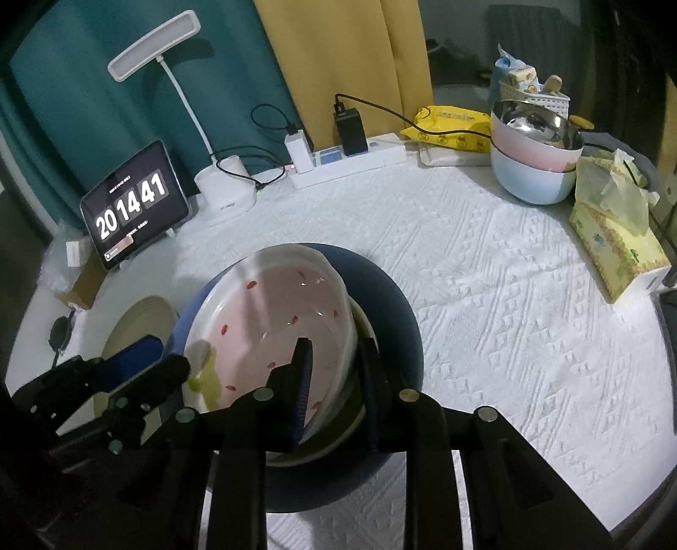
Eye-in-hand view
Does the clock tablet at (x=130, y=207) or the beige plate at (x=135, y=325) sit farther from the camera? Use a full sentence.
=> Between the clock tablet at (x=130, y=207) and the beige plate at (x=135, y=325), the one lying at greater depth is the clock tablet.
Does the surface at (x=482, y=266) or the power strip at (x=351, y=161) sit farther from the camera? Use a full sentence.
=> Between the surface at (x=482, y=266) and the power strip at (x=351, y=161), the one lying at greater depth is the power strip at (x=351, y=161).
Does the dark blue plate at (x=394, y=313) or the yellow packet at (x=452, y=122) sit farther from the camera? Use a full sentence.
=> Between the dark blue plate at (x=394, y=313) and the yellow packet at (x=452, y=122), the one lying at greater depth is the yellow packet.
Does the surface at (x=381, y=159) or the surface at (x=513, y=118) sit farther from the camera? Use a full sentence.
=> Between the surface at (x=381, y=159) and the surface at (x=513, y=118), the one lying at greater depth is the surface at (x=381, y=159).
